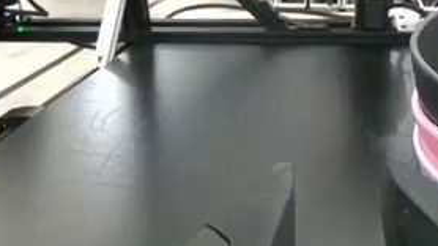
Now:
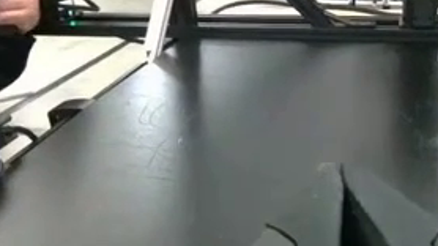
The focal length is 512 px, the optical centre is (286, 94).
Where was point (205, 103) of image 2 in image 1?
[159, 107]
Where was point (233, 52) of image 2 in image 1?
[188, 56]
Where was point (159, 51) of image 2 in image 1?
[112, 56]
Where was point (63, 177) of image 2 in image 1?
[10, 187]
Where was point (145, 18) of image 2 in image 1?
[97, 22]
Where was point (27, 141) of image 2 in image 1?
out of view
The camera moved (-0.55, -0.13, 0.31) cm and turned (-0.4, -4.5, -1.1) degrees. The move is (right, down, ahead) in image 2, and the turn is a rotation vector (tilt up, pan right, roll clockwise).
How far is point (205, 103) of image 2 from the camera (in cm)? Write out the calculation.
Match in image 1: (159, 107)
Lens distortion: small
With the camera's turn undone = (159, 107) rotated by (0.4, 4.5, 1.1) degrees = (201, 101)
Shift in x = 201 - 205 = -4 px, too small to triangulate
Estimated depth: about 56.5 cm
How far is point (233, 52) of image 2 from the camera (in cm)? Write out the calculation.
Match in image 1: (188, 56)
Lens distortion: small
With the camera's turn undone = (188, 56) rotated by (0.4, 4.5, 1.1) degrees = (230, 51)
Shift in x = 230 - 233 = -3 px, too small to triangulate
Estimated depth: about 72.1 cm
